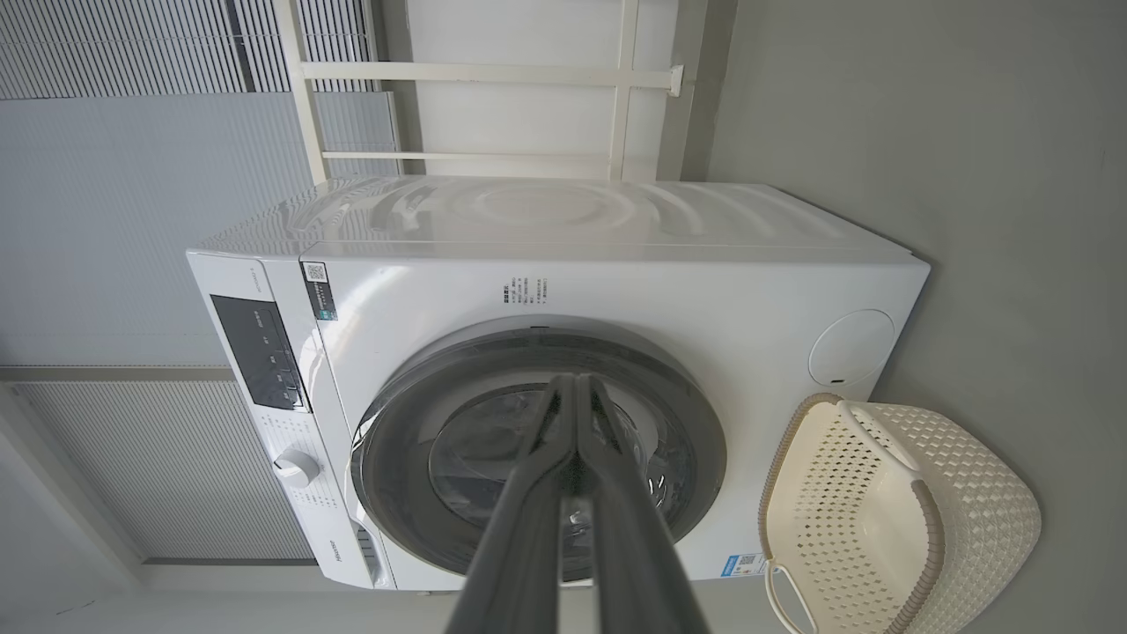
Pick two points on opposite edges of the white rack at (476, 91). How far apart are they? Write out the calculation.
Real span: about 84.9 cm
Endpoints: (292, 91), (679, 91)
Span in the image = 679 - 292 = 387 px
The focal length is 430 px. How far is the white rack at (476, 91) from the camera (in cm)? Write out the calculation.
Distance from the camera = focal length * real span / span in the image = 430 * 84.9 / 387 = 94.3 cm
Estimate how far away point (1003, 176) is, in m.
0.386
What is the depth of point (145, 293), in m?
1.159
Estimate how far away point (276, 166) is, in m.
1.032
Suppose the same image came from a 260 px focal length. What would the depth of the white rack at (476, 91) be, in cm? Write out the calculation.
Distance from the camera = focal length * real span / span in the image = 260 * 84.9 / 387 = 57.0 cm
